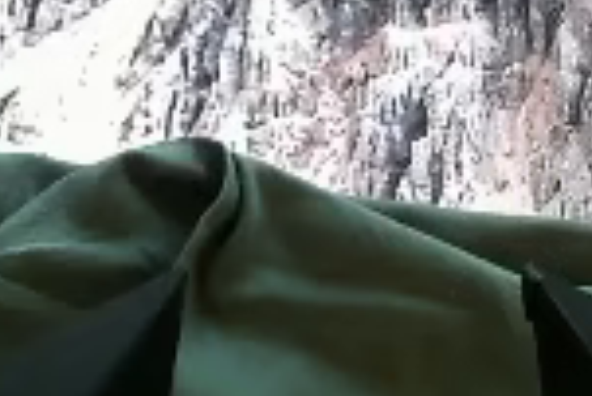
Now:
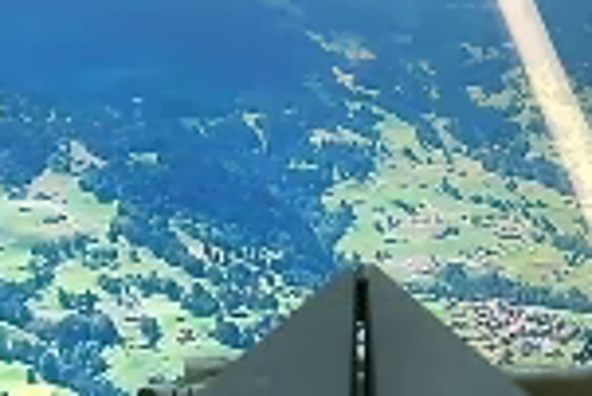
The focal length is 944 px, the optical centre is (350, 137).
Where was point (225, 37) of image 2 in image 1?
out of view
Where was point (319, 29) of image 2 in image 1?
out of view
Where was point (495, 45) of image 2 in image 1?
out of view
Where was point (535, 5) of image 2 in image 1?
out of view
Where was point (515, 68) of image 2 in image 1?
out of view
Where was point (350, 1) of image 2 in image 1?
out of view
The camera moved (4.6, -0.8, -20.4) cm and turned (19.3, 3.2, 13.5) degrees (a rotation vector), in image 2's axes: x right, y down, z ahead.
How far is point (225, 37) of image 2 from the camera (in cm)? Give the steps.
In image 1: out of view, so can't triangulate
Depth ≈ 63.8 cm
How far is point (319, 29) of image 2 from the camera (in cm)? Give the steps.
In image 1: out of view, so can't triangulate
Depth ≈ 67.1 cm
